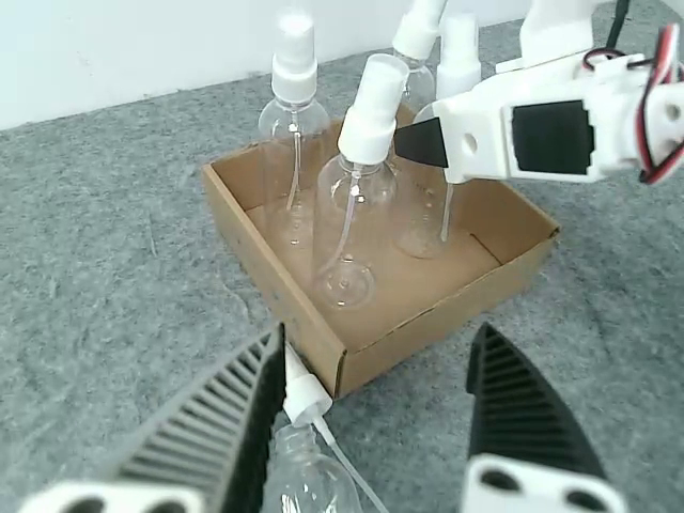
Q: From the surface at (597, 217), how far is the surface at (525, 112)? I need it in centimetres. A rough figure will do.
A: Around 22 cm.
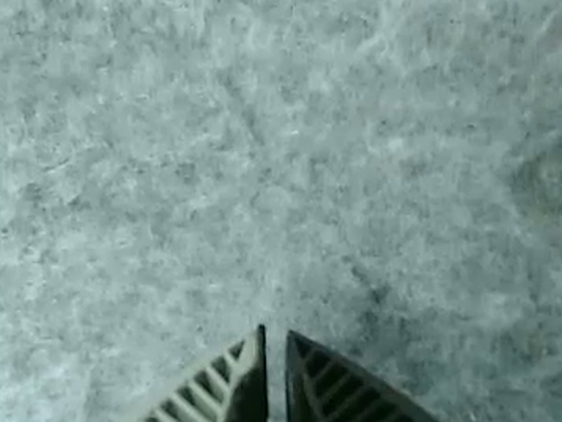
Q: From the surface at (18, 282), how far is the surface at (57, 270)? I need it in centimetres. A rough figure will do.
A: Around 1 cm.
